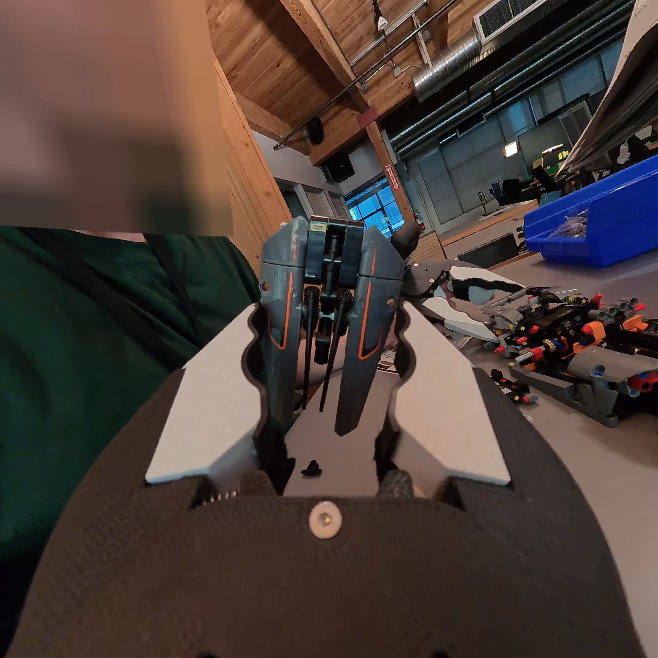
> Range to pixel (583,119)?
(A) 668 millimetres (B) 1182 millimetres
B
> I'm trying to figure out how much farther back pixel (345,38) is than pixel (283,280). Any idea?
(A) 718 millimetres (B) 7220 millimetres (C) 3345 millimetres (D) 1550 millimetres
C
> Which is the closer of the two, pixel (404,515) or pixel (486,14)?
(A) pixel (486,14) (B) pixel (404,515)
B
> So how far is pixel (486,14) from pixel (189,348)?
(A) 3162 millimetres (B) 5194 millimetres
B
> Tell me the distance from the viewpoint to pixel (657,132).
(A) 938 millimetres (B) 1644 millimetres (C) 5044 millimetres (D) 2879 millimetres
D
> How far away does pixel (189,348) sit from the point where this was shot?
(A) 2858 millimetres (B) 298 millimetres (C) 634 millimetres (D) 1346 millimetres
B
